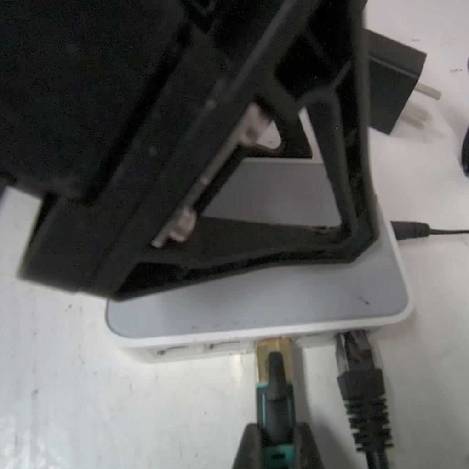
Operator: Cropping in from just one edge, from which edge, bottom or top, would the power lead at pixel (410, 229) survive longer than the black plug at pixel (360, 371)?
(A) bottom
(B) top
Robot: A
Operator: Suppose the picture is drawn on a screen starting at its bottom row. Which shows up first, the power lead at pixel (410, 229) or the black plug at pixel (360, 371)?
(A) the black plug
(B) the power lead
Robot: A
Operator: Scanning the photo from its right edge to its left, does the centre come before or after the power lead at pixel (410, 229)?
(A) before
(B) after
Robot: B
